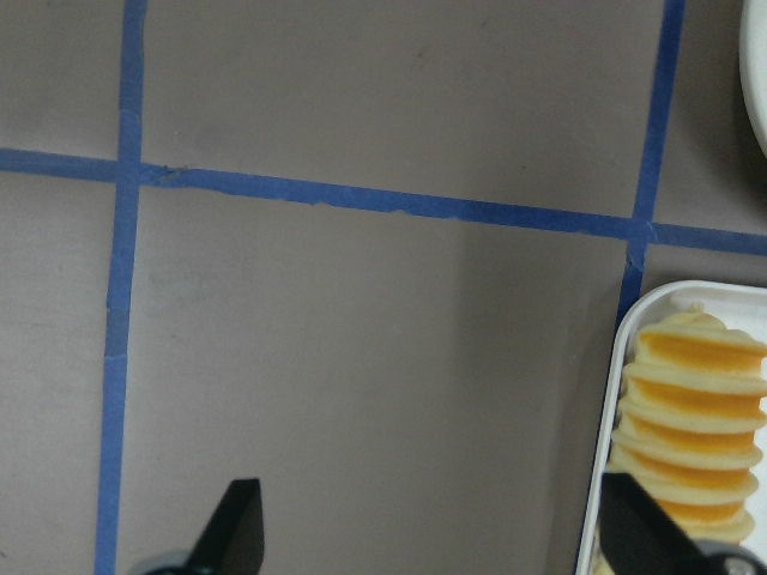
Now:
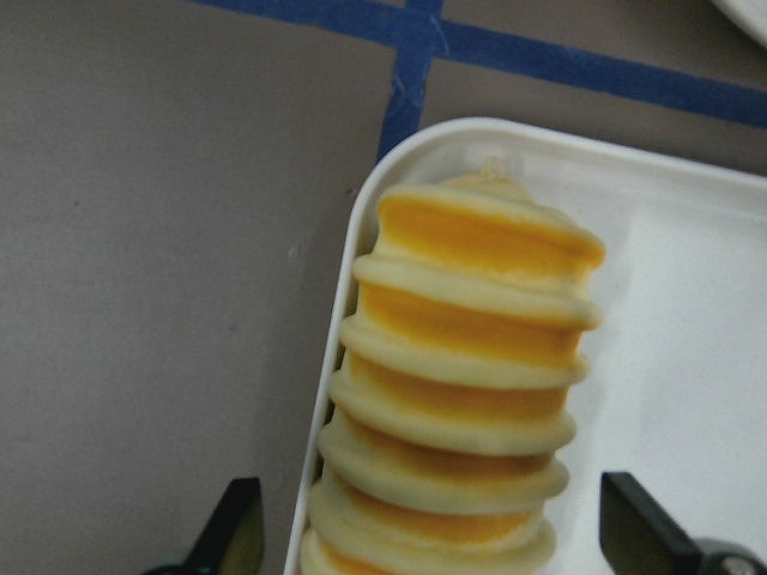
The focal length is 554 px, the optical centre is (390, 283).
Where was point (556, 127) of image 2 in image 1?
[721, 275]
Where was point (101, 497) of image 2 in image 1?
[455, 526]
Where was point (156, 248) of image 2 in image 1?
[492, 367]
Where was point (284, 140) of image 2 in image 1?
[566, 297]
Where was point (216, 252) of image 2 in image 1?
[527, 365]
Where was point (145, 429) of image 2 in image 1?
[484, 478]
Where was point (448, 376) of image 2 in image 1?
[707, 430]
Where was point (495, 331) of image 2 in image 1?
[728, 403]
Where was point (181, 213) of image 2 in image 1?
[507, 345]
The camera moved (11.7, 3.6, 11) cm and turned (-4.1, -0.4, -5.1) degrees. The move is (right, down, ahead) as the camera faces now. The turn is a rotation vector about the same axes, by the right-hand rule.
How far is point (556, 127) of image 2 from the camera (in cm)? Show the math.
Match in image 1: (721, 275)
Lens distortion: small
With the camera's turn undone = (721, 275) rotated by (4.1, 0.4, 5.1) degrees = (728, 265)
Parallax in x = 728 - 556 = 172 px
Pixels from centre = 728 - 390 = 338 px
Depth = (focal length · move right - pixels from centre · move ahead) / parallax = (554 · 11.7 - 338 · 11) / 172 = (6481.8 - 3718) / 172 = 2763.8 / 172 = 16.1 cm
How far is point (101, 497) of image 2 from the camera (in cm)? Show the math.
Match in image 1: (455, 526)
Lens distortion: small
With the camera's turn undone = (455, 526) rotated by (4.1, 0.4, 5.1) degrees = (437, 485)
Parallax in x = 437 - 101 = 336 px
Pixels from centre = 437 - 390 = 47 px
Depth = (focal length · move right - pixels from centre · move ahead) / parallax = (554 · 11.7 - 47 · 11) / 336 = (6481.8 - 517) / 336 = 5964.8 / 336 = 17.8 cm
